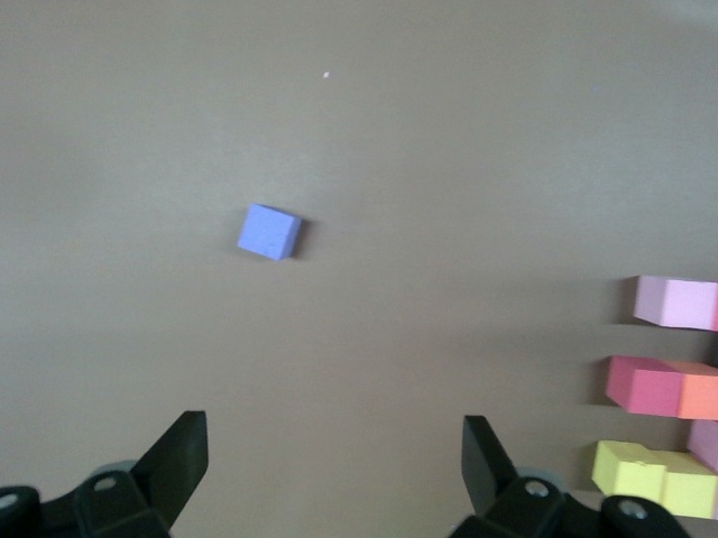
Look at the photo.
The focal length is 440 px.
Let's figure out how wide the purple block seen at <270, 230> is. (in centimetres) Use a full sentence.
The purple block seen at <270, 230> has a width of 6.9 centimetres.
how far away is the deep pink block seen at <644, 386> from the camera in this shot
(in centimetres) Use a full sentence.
Along the camera's viewing axis, the deep pink block seen at <644, 386> is 55.2 centimetres out.
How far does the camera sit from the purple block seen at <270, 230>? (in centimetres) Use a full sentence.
The purple block seen at <270, 230> has a depth from the camera of 56.7 centimetres.
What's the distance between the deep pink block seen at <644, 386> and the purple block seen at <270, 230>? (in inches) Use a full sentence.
Going straight from the deep pink block seen at <644, 386> to the purple block seen at <270, 230> covers 20.5 inches.
